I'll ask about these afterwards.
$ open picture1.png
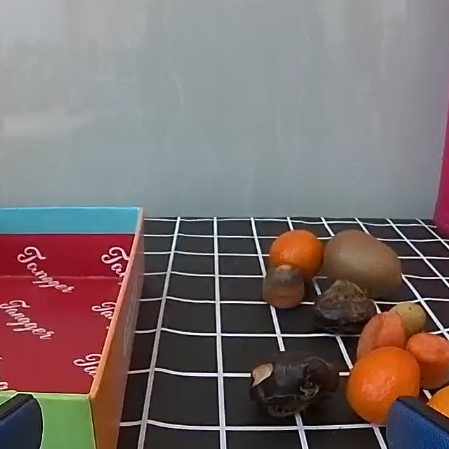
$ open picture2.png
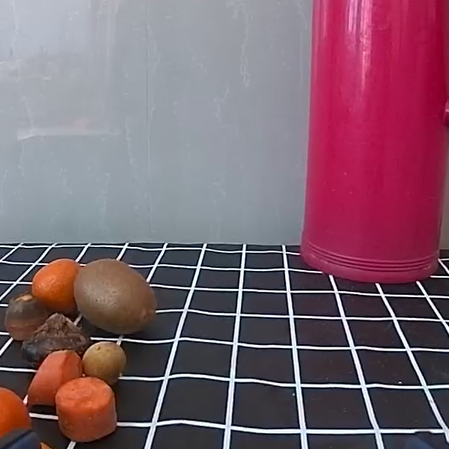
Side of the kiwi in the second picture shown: left.
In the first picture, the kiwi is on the right.
